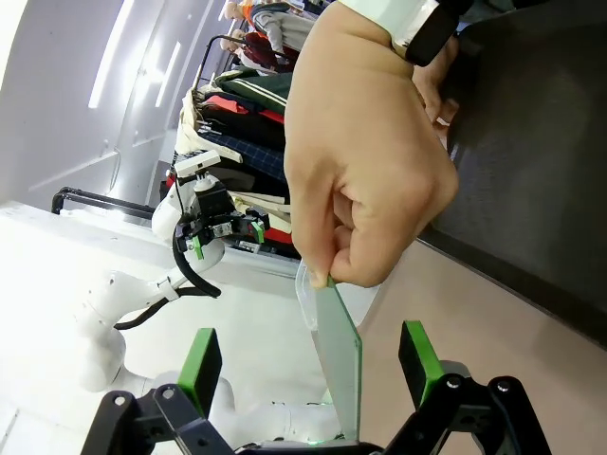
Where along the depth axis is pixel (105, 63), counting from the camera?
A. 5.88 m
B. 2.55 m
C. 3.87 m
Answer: B
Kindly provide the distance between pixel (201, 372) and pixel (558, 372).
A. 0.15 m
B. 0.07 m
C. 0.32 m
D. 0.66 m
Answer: C
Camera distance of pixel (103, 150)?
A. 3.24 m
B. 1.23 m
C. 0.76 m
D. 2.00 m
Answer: A
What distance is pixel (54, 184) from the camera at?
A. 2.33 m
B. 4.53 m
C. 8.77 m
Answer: A
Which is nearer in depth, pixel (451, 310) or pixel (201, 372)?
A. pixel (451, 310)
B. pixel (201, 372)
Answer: B
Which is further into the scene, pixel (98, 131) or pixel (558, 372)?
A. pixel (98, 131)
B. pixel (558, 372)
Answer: A
